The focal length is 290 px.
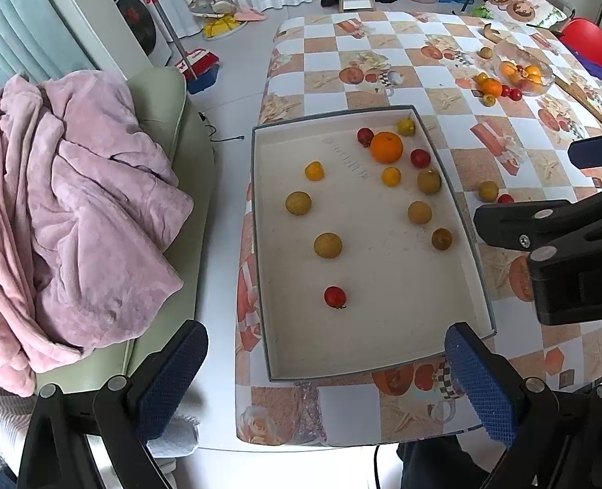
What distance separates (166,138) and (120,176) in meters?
0.266

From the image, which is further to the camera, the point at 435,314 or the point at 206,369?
the point at 206,369

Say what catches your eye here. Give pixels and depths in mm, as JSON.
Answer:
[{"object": "tray floor", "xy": [345, 156], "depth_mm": 332}]

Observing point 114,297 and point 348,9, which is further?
point 348,9

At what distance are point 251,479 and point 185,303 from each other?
2.077ft

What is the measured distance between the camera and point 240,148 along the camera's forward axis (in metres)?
1.155

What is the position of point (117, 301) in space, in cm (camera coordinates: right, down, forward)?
(-33.4, 10.2, 43.3)

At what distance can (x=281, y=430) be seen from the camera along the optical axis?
9.40 inches

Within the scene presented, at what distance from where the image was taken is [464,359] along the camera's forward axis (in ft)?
0.276

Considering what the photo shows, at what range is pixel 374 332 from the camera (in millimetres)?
255

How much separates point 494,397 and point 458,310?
8.36 inches

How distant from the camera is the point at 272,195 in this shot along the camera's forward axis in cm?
32.9

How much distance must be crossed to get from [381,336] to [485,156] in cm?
26.6

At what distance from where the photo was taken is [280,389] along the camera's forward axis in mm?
255

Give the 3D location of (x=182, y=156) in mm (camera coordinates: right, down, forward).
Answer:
(-341, -247, 740)

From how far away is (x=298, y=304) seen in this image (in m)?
0.278

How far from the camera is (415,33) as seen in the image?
0.434 metres

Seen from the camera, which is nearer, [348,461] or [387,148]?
[387,148]
